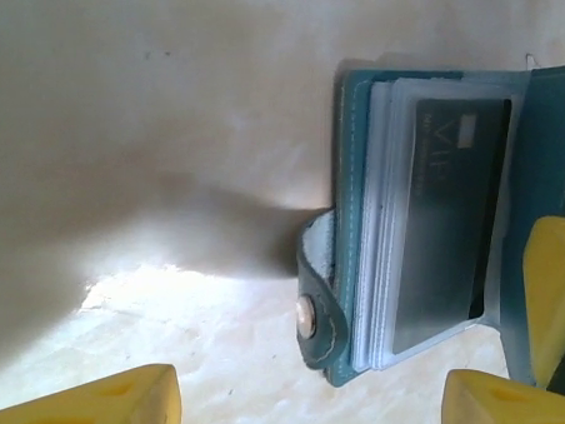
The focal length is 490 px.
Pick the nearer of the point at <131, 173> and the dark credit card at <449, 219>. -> the point at <131, 173>
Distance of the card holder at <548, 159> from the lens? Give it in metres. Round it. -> roughly 0.16 metres
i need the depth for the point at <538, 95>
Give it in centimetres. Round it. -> roughly 16 centimetres
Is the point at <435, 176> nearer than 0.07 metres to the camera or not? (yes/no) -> no
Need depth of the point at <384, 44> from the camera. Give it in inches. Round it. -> roughly 6 inches
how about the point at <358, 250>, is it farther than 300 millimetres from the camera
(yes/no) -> no
